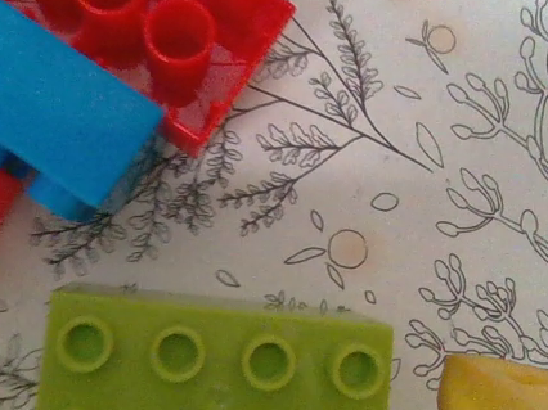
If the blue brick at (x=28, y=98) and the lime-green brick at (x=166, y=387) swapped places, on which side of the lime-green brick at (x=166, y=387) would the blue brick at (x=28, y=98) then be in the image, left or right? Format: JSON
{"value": "right"}
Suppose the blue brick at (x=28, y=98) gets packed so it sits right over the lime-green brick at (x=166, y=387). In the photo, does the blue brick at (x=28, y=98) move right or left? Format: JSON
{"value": "right"}
